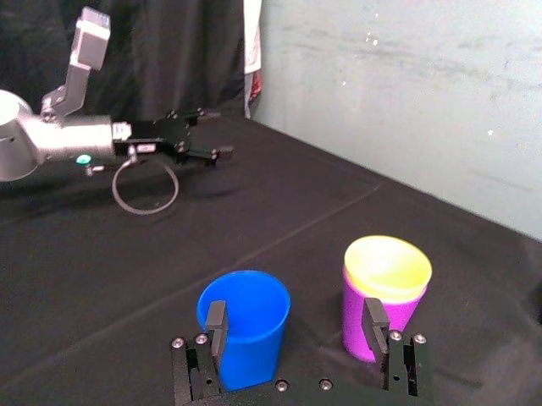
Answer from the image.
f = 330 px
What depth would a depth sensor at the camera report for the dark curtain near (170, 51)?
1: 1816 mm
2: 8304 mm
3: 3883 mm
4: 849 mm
4
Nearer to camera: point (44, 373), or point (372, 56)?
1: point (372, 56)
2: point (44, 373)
2
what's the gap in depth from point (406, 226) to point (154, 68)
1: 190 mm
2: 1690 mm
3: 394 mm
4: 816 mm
3
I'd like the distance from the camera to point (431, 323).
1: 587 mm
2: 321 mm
2
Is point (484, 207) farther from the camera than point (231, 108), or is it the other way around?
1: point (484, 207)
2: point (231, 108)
2
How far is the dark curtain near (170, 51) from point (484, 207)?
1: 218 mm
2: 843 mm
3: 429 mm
2
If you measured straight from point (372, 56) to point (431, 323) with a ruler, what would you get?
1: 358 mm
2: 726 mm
2
